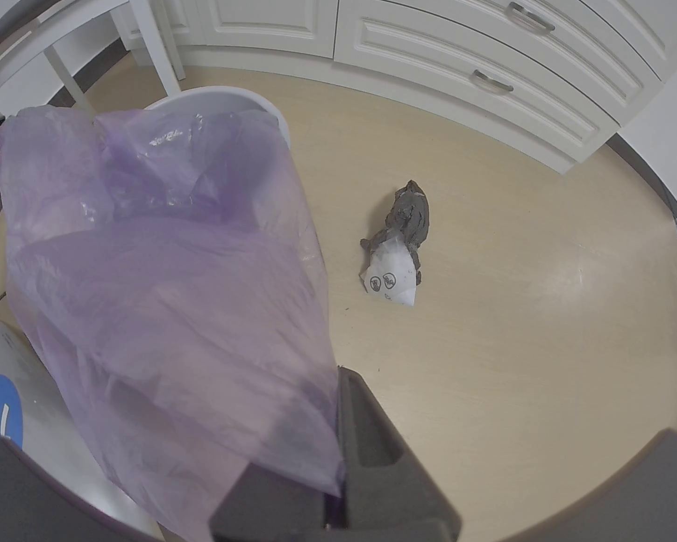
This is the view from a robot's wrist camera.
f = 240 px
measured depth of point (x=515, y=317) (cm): 44.2
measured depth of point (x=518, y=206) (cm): 52.6
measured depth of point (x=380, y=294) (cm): 38.0
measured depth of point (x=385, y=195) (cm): 48.4
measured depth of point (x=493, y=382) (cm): 40.1
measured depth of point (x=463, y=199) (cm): 50.6
